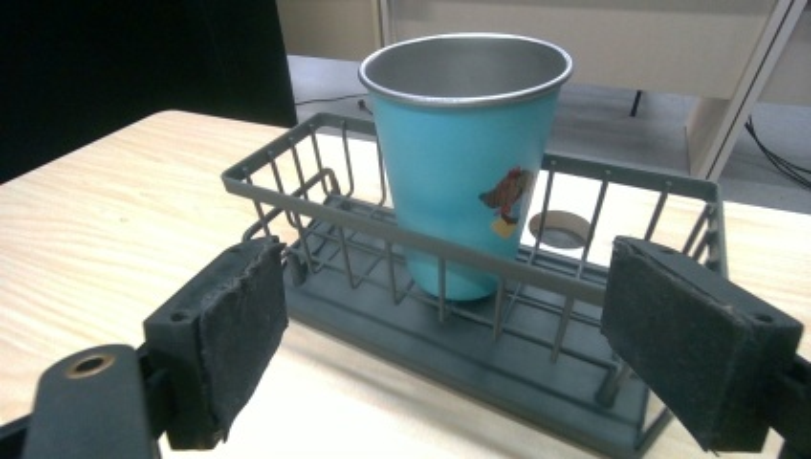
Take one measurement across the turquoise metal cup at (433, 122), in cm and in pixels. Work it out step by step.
Actual span ≈ 6.9 cm
Endpoints: (374, 105), (541, 155)
Apparent span = √((541 - 374)² + (155 - 105)²) = 174 px
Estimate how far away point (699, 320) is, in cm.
7.0
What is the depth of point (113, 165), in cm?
45.9
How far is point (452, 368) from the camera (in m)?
0.223
